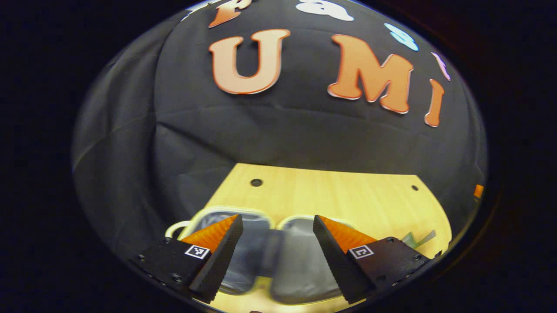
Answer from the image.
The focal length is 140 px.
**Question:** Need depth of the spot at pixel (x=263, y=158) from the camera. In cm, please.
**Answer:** It's about 70.5 centimetres away.

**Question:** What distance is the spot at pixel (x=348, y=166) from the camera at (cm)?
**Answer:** That's 65.7 centimetres.

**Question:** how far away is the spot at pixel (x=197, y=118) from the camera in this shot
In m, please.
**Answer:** About 0.543 metres.

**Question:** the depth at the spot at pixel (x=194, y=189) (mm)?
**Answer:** 721 millimetres, roughly.

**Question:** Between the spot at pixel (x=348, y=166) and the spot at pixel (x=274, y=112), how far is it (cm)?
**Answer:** Around 48.0 centimetres, point to point.

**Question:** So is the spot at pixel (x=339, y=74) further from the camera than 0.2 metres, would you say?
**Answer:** Yes

